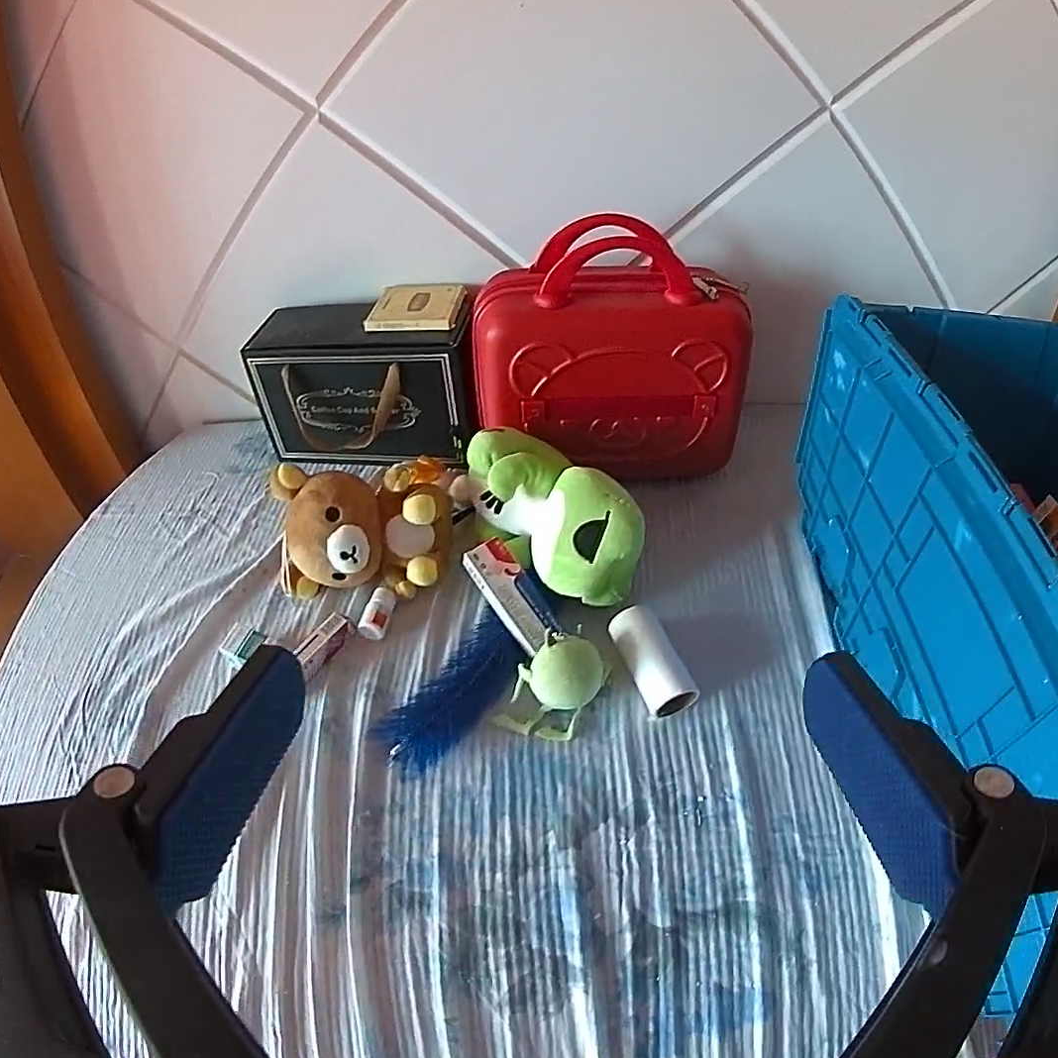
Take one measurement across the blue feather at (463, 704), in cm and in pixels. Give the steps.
Physical size ≈ 5.9 cm
Endpoints: (432, 676), (481, 720)
Apparent size = √((481 - 432)² + (720 - 676)²) = 66 px
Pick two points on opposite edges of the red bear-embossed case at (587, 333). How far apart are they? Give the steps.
Physical size ≈ 31.2 cm
Endpoints: (476, 290), (745, 394)
Apparent size = √((745 - 476)² + (394 - 290)²) = 288 px
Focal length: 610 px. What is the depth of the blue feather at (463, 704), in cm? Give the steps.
Distance = focal length × physical size / apparent size = 610 × 5.9 / 66 = 54.5 cm
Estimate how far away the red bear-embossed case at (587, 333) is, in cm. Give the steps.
Distance = focal length × physical size / apparent size = 610 × 31.2 / 288 = 66.1 cm
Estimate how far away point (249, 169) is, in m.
0.613
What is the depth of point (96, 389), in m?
0.735
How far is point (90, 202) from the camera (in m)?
0.604
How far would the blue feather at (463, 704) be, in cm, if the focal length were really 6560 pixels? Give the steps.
Distance = focal length × physical size / apparent size = 6560 × 5.9 / 66 = 586.4 cm
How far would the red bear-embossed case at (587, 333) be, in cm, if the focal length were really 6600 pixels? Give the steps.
Distance = focal length × physical size / apparent size = 6600 × 31.2 / 288 = 715.0 cm
